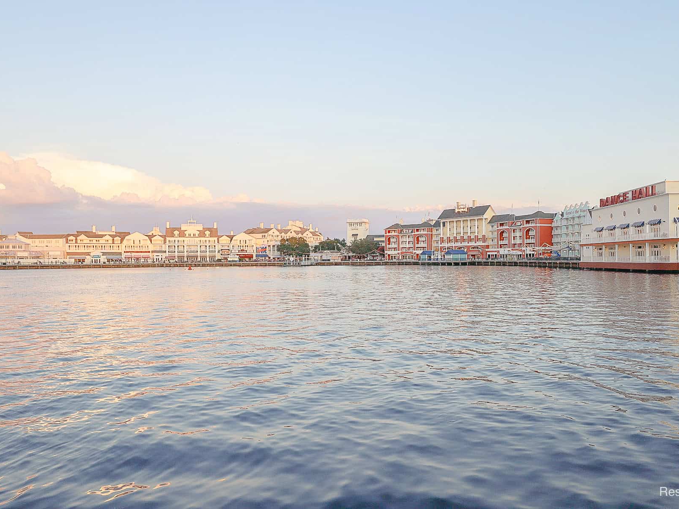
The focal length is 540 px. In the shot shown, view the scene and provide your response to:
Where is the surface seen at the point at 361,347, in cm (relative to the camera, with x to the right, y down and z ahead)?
(66, 282, 1619)

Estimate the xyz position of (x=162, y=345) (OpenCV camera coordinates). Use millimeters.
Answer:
(-5773, 2966, 17673)

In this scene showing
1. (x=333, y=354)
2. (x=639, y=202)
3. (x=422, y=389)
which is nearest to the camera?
(x=422, y=389)

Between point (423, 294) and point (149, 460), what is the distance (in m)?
31.4

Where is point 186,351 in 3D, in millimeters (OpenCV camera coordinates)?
(-4591, 2929, 16220)

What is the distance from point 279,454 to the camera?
7.66 metres

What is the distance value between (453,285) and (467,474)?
4165 centimetres

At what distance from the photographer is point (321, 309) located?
2874 cm

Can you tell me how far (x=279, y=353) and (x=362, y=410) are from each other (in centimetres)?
623

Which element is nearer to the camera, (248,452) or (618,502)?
(618,502)

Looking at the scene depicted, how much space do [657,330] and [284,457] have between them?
16.1 meters

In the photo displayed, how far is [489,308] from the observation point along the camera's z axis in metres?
27.1

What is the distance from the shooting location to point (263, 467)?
23.8 ft

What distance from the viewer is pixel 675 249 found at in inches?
2284

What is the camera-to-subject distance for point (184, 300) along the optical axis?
35.5 m

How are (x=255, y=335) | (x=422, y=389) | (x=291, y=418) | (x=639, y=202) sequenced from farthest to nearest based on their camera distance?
(x=639, y=202) > (x=255, y=335) > (x=422, y=389) > (x=291, y=418)

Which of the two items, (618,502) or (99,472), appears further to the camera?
(99,472)

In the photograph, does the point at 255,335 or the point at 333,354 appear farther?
the point at 255,335

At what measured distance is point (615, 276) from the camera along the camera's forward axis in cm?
5736

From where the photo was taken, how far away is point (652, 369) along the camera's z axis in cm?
1228

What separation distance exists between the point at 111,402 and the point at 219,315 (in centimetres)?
1561

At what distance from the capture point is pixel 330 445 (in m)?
7.99

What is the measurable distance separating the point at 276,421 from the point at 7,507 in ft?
13.1
